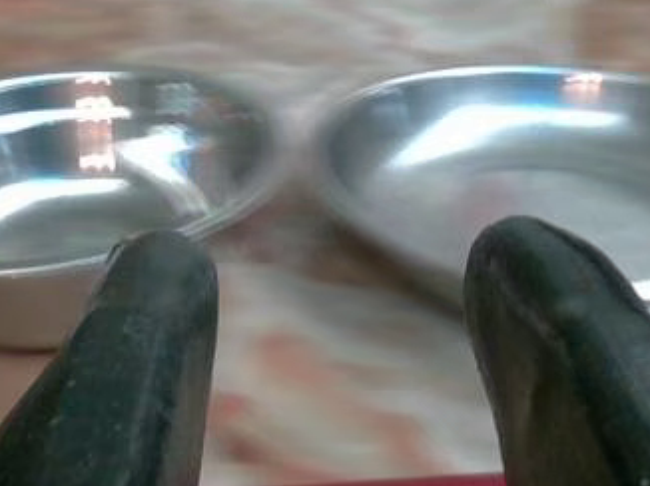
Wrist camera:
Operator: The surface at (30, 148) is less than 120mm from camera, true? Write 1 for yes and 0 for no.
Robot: 0
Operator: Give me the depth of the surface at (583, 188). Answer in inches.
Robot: 13.1in.
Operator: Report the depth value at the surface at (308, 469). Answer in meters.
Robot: It's about 0.206m away.
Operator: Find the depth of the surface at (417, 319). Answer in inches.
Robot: The camera is 10.3in from the surface at (417, 319).
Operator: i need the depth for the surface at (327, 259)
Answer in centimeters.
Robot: Estimated at 28.7cm.
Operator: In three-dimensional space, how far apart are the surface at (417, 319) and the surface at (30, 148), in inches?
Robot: Looks like 6.2in.
